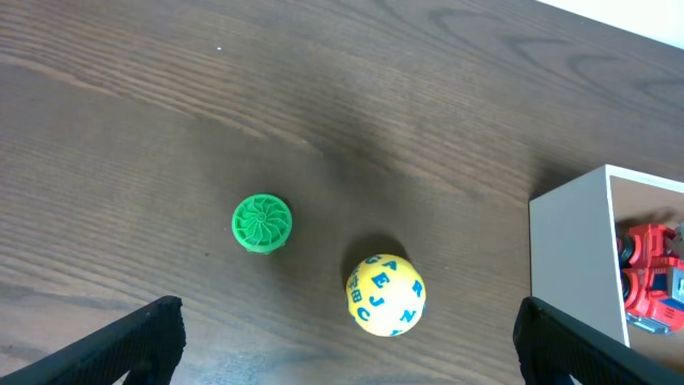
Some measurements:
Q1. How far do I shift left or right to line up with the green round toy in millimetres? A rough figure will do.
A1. 72 millimeters to the left

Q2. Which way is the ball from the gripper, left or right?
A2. Right

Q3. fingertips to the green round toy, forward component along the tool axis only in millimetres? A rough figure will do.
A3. Around 195 millimeters

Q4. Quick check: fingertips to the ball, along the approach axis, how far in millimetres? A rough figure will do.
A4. Around 135 millimeters

